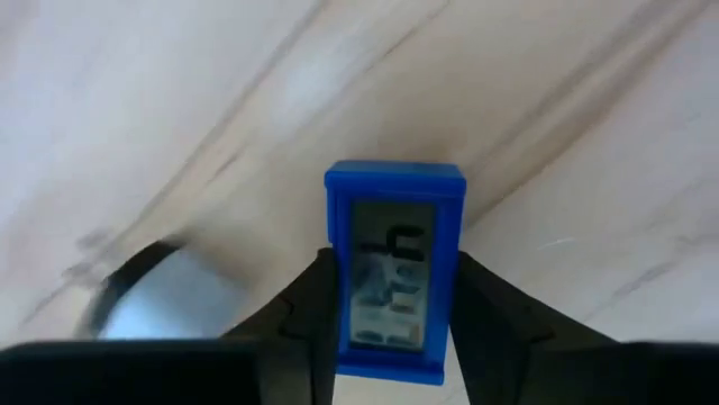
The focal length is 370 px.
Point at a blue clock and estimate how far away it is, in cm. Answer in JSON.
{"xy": [396, 200], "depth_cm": 8.8}
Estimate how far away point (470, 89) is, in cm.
9.5
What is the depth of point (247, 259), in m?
0.122
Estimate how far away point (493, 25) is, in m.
0.089
